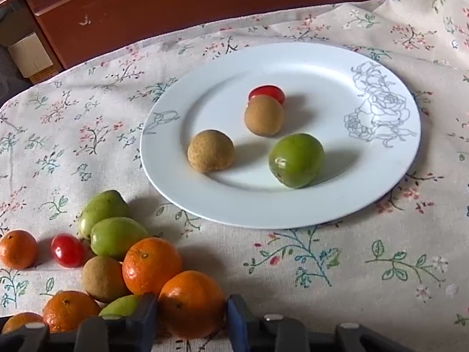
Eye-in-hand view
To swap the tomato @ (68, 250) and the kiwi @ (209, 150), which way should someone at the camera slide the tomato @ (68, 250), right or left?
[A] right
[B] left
A
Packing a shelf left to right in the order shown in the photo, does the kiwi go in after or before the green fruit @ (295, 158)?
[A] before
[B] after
A
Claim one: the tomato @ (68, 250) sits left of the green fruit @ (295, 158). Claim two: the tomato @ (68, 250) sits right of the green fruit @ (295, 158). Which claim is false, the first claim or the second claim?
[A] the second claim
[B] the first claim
A
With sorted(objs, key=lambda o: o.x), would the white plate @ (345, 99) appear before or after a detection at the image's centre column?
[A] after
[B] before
A
